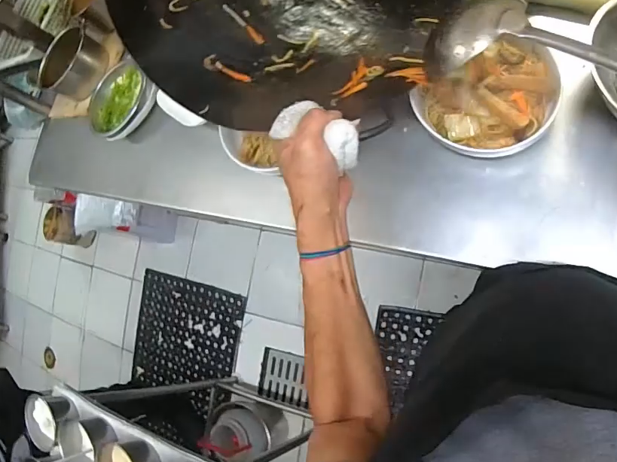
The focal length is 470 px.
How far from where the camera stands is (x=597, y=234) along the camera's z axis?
0.505 meters

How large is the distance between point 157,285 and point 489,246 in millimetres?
1467

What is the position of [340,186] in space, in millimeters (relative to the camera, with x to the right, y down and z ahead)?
(31, -44, 465)

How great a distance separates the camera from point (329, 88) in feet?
1.718

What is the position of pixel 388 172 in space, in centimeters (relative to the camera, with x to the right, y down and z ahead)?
(11.0, -8.3, 64.5)

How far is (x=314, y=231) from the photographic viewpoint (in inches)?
17.73

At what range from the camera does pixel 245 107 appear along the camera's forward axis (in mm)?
479

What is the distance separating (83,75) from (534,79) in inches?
34.43

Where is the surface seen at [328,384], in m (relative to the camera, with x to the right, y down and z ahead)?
(0.016, 0.152, 0.448)

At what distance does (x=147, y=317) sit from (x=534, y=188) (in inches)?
62.00

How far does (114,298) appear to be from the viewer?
1824 millimetres

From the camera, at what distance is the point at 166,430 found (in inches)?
61.29

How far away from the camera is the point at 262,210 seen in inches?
32.77

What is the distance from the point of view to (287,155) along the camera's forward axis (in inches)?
17.66

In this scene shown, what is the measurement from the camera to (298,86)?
52.4 centimetres

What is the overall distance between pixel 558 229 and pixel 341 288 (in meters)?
0.297
